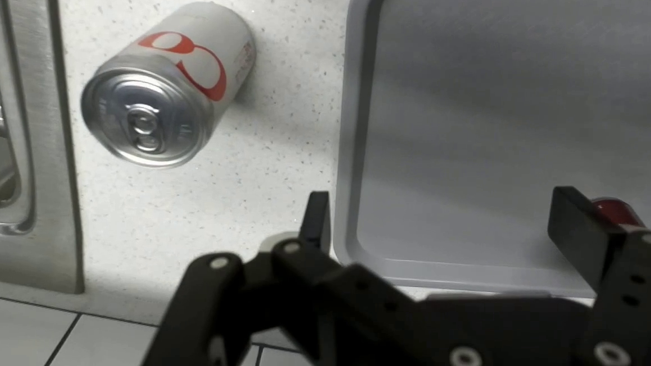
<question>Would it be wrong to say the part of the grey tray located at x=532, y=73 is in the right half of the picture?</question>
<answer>no</answer>
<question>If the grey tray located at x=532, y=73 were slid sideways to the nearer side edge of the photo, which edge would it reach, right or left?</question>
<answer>right</answer>
